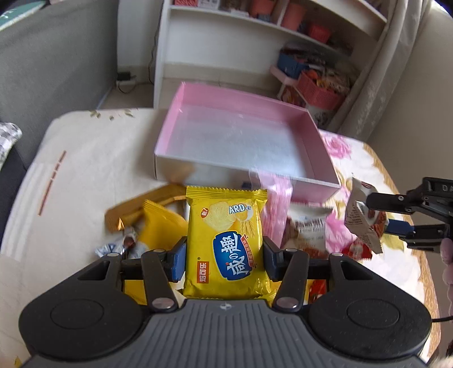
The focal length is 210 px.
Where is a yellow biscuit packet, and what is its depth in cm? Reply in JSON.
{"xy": [224, 241], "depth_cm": 12.6}
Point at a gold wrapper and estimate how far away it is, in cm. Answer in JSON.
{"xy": [138, 207], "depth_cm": 20.9}
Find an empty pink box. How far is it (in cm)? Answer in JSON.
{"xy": [241, 136], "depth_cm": 33.6}
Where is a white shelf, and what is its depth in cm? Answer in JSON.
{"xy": [254, 37], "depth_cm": 88.5}
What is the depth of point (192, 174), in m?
0.239
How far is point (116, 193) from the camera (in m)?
0.226
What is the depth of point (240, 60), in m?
1.002
